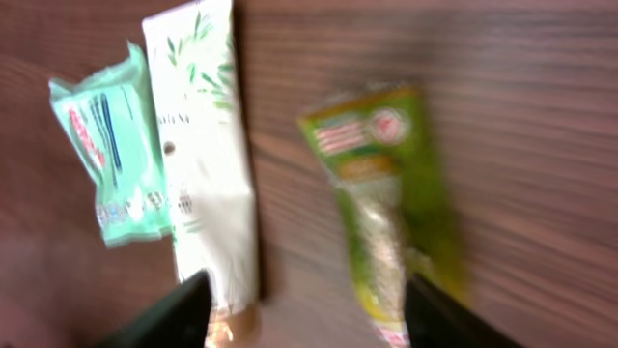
Operator: Tell me: right or left, which way does the cream Pantene tube have to move to be centred across the width of the photo?
Robot: right
Operator: what side of the gripper is the packet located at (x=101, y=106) on, horizontally speaking, in this image?
Robot: left
Operator: In image coordinates, must the packet move up or down to reach the cream Pantene tube?
Robot: up
Operator: Say the robot moves its gripper 7.2 centimetres forward in the direction it's pointing. Would the fingertips end up past where they'd be level with the packet? True or false?
Robot: false
